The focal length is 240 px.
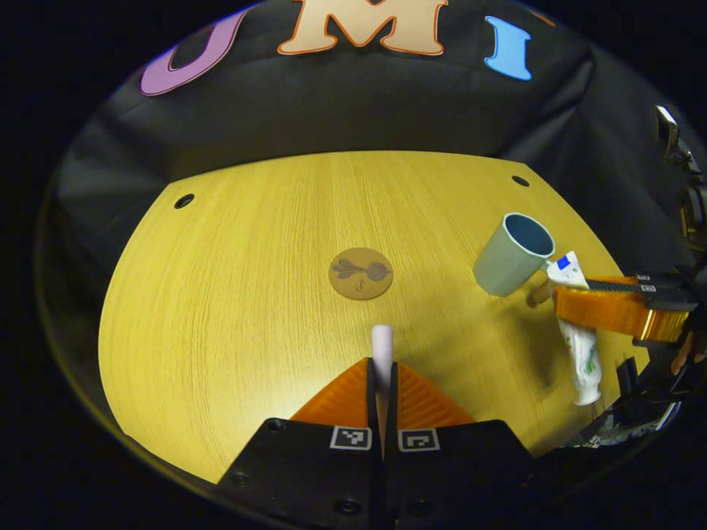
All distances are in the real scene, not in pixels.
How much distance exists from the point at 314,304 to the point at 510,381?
0.216 meters

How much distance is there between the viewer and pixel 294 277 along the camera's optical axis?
0.803 ft

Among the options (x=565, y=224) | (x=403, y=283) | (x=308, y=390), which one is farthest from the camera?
(x=565, y=224)

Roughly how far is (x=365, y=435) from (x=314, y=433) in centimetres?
1.8

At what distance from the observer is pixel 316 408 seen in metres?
0.086

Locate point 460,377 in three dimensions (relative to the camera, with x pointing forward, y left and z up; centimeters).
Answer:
(17.4, -9.4, -11.7)

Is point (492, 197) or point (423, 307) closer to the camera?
point (423, 307)

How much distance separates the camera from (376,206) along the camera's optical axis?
0.315 metres

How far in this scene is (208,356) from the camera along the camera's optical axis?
0.186m

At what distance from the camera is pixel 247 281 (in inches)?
9.50

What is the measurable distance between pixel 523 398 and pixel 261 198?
44.5cm

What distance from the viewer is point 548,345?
184mm

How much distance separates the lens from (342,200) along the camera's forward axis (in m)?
0.323

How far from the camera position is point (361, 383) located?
11.1 cm

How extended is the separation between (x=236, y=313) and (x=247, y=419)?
0.120 metres

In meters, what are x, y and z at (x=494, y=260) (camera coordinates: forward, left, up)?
(0.205, -0.140, 0.005)

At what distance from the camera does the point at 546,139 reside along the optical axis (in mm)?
402

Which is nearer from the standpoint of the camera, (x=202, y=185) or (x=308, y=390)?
(x=308, y=390)

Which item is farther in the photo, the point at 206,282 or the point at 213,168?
the point at 213,168

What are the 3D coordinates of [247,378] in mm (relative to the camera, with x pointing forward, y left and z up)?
(176, 101, -115)

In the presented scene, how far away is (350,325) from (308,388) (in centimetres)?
7.7

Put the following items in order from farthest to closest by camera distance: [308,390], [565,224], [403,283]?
[565,224], [403,283], [308,390]

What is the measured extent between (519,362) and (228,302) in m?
0.312
